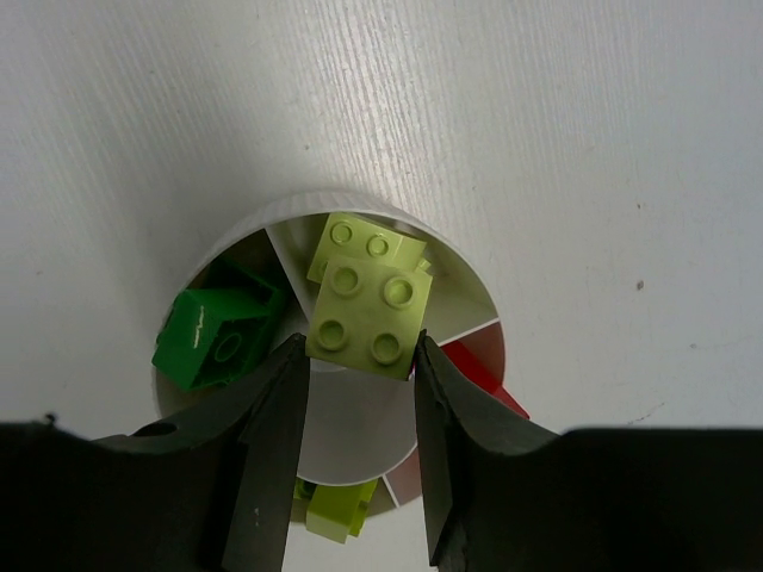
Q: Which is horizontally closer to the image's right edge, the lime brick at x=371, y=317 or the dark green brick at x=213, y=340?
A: the lime brick
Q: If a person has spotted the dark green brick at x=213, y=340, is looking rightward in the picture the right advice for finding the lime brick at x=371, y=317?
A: yes
